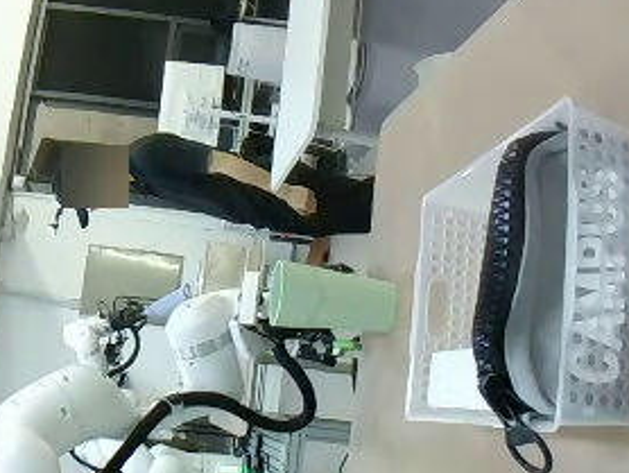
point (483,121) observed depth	3.5 feet
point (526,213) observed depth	1.9 feet
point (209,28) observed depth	19.7 feet
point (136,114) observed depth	19.8 feet
